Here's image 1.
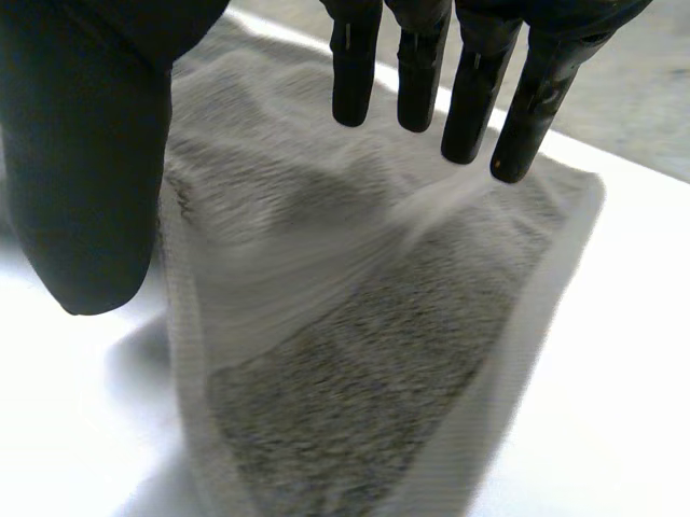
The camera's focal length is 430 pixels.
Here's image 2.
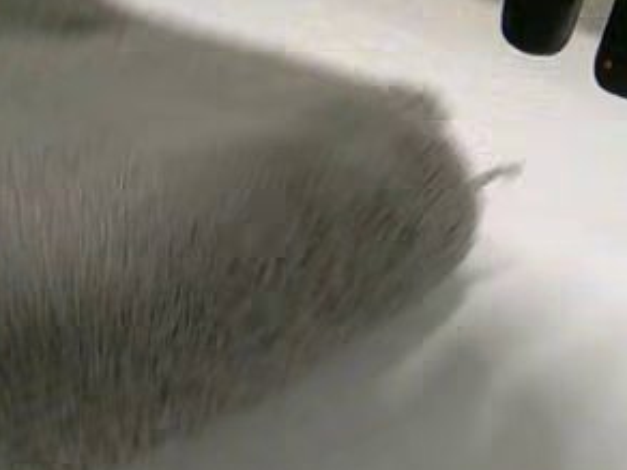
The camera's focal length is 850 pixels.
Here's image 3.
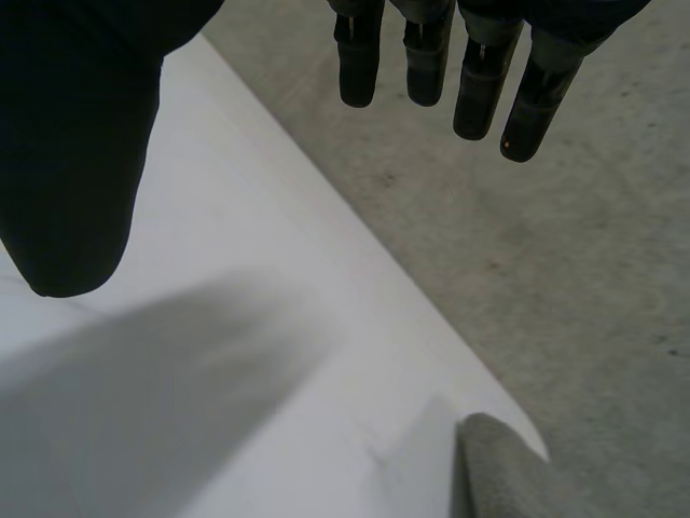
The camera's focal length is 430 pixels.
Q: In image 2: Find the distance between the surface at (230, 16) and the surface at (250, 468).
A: 14.1 in
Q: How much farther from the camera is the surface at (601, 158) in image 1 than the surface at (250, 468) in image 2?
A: 13.1 in
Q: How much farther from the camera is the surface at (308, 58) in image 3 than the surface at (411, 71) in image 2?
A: 8.1 in
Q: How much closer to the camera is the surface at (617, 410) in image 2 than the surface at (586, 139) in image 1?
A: 13.3 in
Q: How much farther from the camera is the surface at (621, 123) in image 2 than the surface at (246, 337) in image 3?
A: 6.7 in
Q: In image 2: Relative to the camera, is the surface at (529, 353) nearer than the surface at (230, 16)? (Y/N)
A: Y
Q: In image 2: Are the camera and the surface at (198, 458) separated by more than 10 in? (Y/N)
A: N
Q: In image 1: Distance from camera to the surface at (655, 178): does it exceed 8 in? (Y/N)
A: Y
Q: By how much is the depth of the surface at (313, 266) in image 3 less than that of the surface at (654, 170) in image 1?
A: 4.5 in
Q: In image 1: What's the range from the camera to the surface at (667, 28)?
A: 18.7 in
